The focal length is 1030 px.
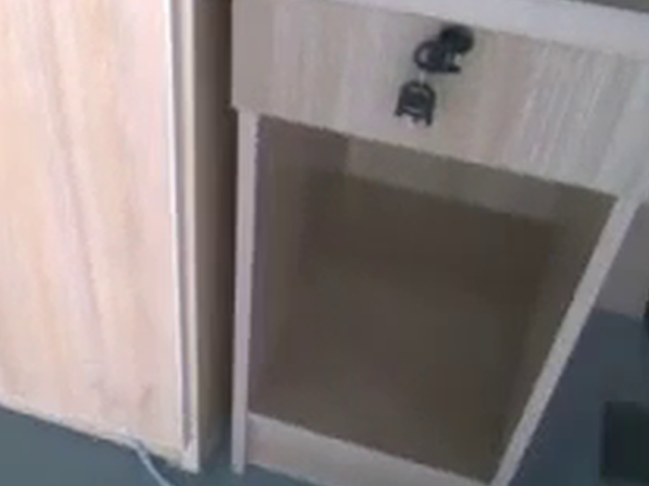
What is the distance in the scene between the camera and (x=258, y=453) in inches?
41.91

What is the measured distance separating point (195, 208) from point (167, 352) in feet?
0.571

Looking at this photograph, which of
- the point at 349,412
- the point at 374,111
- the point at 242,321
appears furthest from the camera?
the point at 349,412

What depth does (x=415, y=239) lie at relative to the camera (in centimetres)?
118.2

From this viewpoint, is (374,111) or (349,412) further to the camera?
(349,412)

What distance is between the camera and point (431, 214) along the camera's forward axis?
1210 mm

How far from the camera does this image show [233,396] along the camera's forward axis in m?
0.995

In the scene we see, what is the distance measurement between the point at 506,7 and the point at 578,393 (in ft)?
2.203

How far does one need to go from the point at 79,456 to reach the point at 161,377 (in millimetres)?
206

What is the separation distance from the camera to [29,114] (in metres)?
0.751

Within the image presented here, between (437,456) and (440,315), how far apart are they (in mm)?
168

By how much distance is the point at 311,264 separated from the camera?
1124 millimetres

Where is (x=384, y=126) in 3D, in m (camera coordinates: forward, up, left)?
(0.705, 0.075, -0.035)

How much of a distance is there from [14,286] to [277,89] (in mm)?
339

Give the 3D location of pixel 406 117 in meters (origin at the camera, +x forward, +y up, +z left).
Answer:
(0.698, 0.080, -0.048)

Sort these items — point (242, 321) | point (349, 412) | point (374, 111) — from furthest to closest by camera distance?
1. point (349, 412)
2. point (242, 321)
3. point (374, 111)

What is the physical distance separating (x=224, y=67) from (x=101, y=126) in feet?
0.319

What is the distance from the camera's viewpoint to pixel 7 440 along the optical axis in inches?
42.60

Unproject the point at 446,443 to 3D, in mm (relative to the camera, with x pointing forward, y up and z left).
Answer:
(1015, -193, -113)

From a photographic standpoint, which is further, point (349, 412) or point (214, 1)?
point (349, 412)

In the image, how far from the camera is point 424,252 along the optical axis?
1.170m

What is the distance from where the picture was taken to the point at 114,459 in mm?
1083
